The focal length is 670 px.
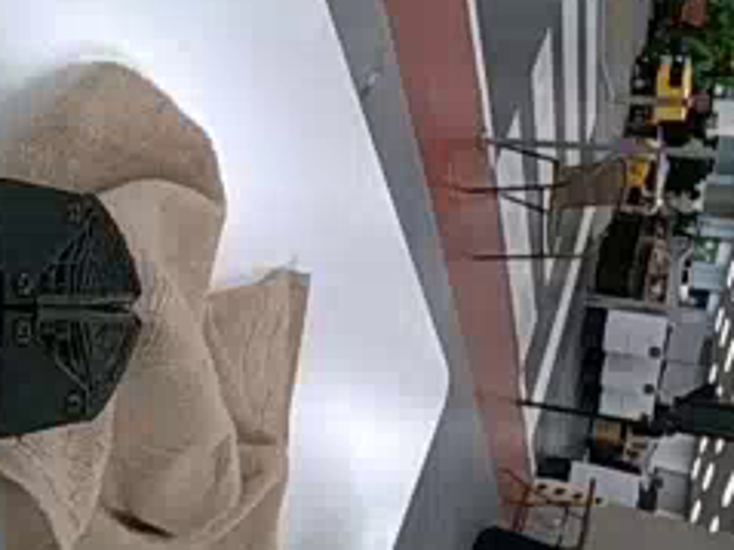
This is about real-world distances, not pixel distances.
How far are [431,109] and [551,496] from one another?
458.8cm

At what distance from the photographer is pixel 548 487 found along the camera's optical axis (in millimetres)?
6639

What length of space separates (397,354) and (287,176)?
310 millimetres

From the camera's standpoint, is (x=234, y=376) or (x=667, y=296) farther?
(x=667, y=296)

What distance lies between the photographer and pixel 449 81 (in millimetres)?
3101

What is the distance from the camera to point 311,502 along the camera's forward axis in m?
0.61

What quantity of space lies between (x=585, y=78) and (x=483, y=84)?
289.6cm

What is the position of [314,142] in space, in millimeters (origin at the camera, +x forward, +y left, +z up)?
(526, 41, 103)

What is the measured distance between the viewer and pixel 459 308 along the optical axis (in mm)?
3722

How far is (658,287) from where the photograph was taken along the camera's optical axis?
8785mm

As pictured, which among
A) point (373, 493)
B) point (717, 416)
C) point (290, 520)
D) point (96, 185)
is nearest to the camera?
point (96, 185)

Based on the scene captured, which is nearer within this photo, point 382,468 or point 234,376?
point 234,376

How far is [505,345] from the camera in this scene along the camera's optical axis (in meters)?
4.82

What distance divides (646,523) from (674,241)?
3982mm

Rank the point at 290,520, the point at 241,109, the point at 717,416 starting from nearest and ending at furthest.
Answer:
the point at 241,109
the point at 290,520
the point at 717,416

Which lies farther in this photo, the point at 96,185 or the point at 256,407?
the point at 256,407

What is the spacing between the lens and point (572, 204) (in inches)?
142.02

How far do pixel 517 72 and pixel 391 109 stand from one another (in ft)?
6.04

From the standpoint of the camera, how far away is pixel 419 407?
0.84m

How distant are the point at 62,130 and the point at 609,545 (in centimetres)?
687.9

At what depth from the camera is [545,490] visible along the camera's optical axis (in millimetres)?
6412

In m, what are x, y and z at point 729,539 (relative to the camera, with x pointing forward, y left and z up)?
(6.004, -3.345, -2.441)

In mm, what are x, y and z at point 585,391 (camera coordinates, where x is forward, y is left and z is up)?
(8790, -2895, -1557)
